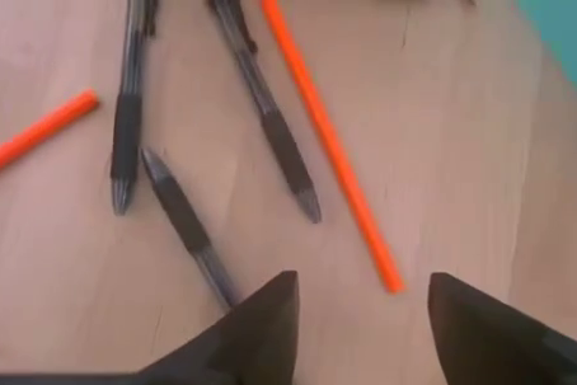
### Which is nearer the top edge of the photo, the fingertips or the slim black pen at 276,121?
The slim black pen at 276,121 is nearer the top of the photo than the fingertips.

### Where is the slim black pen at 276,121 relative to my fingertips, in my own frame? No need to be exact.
The fingertips need to go 30 mm left, 34 mm up and 102 mm forward.

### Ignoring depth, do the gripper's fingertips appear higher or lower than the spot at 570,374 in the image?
The gripper's fingertips are higher in the image.

